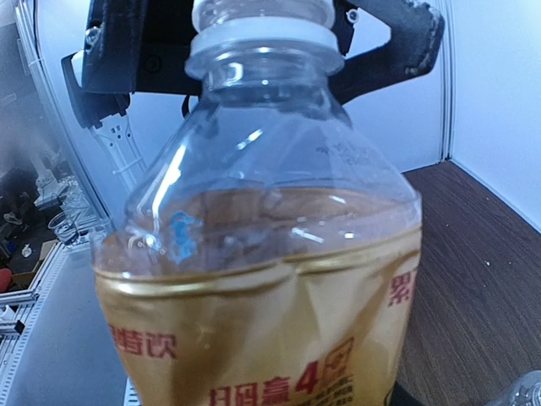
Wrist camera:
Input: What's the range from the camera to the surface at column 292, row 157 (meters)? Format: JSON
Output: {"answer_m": 0.058}
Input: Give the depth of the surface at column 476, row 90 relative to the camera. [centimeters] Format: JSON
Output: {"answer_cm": 55.8}
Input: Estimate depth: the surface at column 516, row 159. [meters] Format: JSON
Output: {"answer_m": 0.486}
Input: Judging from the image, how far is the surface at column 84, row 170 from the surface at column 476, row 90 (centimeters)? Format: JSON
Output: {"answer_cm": 101.7}
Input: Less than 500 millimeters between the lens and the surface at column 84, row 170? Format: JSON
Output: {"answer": false}
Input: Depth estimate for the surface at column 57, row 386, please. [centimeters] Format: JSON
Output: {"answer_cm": 34.7}
